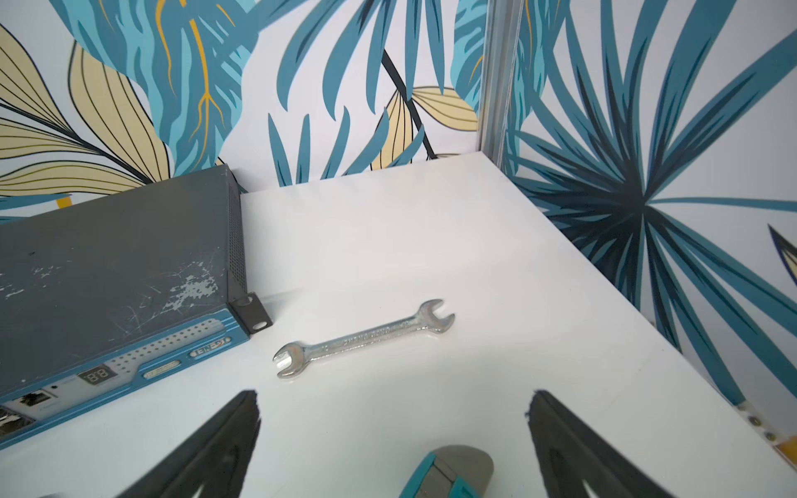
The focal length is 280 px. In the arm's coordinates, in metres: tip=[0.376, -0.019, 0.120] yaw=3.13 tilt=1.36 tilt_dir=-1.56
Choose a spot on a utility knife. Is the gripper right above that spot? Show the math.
Utility knife: at (448, 472)
Where the gripper would land: (411, 486)
Offset right in the image ≈ 0.021 m
Offset up in the image ≈ 0.005 m
Image right, in the arm's axes = (cos(yaw), sin(yaw)) = (cos(3.13), sin(3.13)) = (-1.000, 0.012)
Image up, in the arm's axes = (-sin(yaw), cos(yaw)) = (-0.012, -1.000)
Move = offset right × image right + offset up × image up = 0.021 × (-1.000, 0.012) + 0.005 × (-0.012, -1.000) = (-0.021, -0.005) m
Goal = tip + move = (0.376, -0.019) + (-0.021, -0.005) = (0.355, -0.024) m
Distance to move = √((-0.021)² + (-0.005)²) = 0.022 m
Lined up (within 0.02 m)? 0.022 ≥ 0.02, so no
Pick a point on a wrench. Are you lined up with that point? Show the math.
Wrench: at (365, 338)
Where the gripper would land: (411, 486)
Offset right in the image ≈ -0.036 m
Offset up in the image ≈ 0.097 m
Image right, in the arm's axes = (cos(yaw), sin(yaw)) = (cos(3.13), sin(3.13)) = (-1.000, 0.012)
Image up, in the arm's axes = (-sin(yaw), cos(yaw)) = (-0.012, -1.000)
Move = offset right × image right + offset up × image up = -0.036 × (-1.000, 0.012) + 0.097 × (-0.012, -1.000) = (0.035, -0.097) m
Goal = tip + move = (0.376, -0.019) + (0.035, -0.097) = (0.411, -0.116) m
Distance to move = √(0.035² + (-0.097)²) = 0.103 m
Lined up (within 0.02 m)? 0.103 ≥ 0.02, so no
